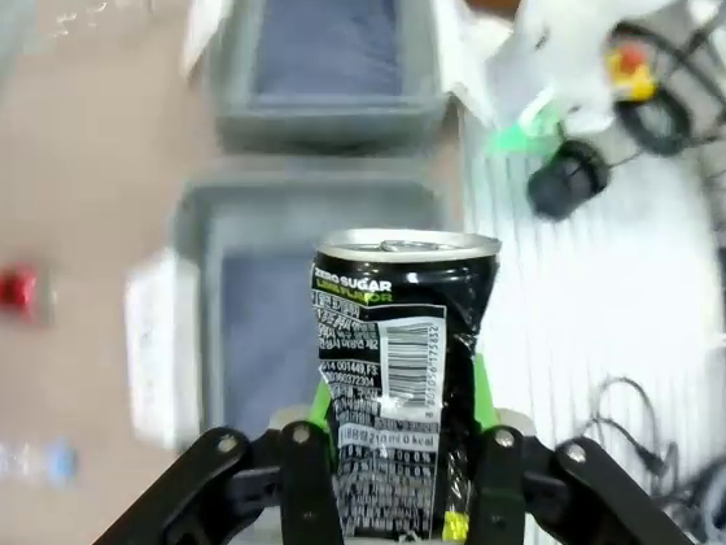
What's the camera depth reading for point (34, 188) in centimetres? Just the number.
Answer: 46.4
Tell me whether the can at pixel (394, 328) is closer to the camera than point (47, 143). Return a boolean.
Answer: True
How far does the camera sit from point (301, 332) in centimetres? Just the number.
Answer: 42.6
